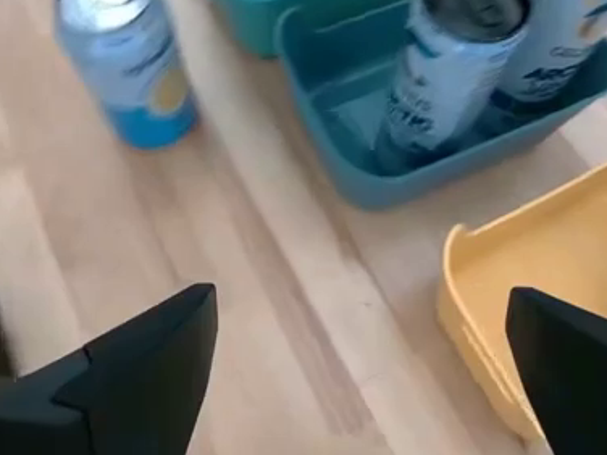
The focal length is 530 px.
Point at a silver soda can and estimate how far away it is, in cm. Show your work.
Location: (468, 5)
Opposite edges: (399, 55), (496, 80)
Apparent size = √((496 − 399)² + (80 − 55)²) = 100 px
True size ≈ 5.1 cm
Distance = focal length × true size / apparent size = 530 × 5.1 / 100 = 27.0 cm
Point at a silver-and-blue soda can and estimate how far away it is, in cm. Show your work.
Location: (113, 28)
Opposite edges: (83, 76), (171, 32)
Apparent size = √((171 − 83)² + (76 − 32)²) = 98 px
True size ≈ 5.7 cm
Distance = focal length × true size / apparent size = 530 × 5.7 / 98 = 30.8 cm
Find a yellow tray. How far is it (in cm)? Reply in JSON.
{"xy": [556, 249], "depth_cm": 36.5}
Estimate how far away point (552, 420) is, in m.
0.090
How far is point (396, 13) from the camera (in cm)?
39.3
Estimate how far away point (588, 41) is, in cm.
28.9
